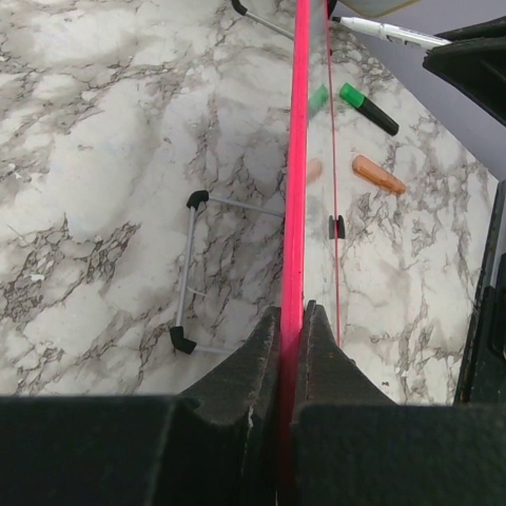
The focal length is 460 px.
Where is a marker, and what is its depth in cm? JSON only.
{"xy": [350, 94], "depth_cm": 64.9}
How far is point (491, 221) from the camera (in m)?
0.748
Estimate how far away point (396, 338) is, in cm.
50.7
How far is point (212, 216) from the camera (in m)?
0.432
